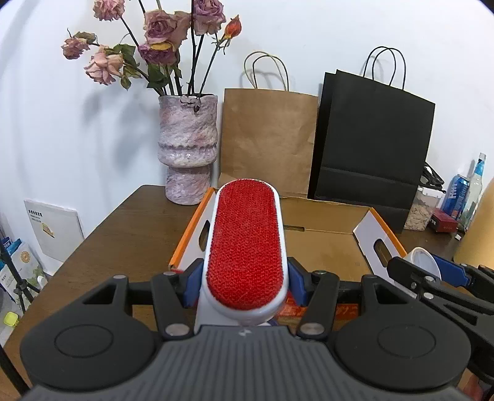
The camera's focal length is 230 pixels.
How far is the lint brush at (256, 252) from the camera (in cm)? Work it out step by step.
Physical span: about 5.0 cm
Opposite edges: (206, 249), (286, 254)
Span in the image = sqrt((286 - 206)^2 + (254 - 249)^2) = 80 px
Depth = focal length * physical span / span in the image = 230 * 5.0 / 80 = 14.4 cm
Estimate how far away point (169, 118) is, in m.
0.410
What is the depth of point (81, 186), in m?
0.652
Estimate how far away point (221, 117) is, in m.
0.509
